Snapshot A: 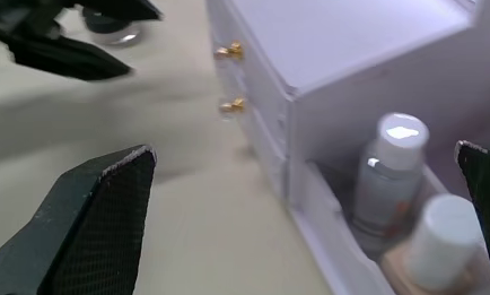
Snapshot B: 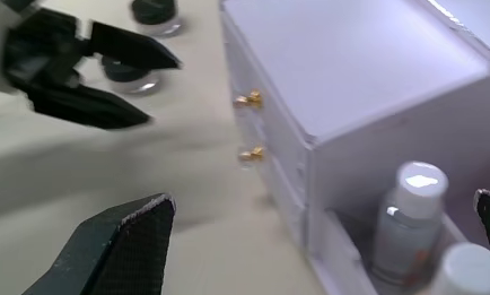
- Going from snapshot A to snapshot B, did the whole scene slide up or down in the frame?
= down
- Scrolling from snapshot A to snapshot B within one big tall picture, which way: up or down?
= up
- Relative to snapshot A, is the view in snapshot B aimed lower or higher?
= higher
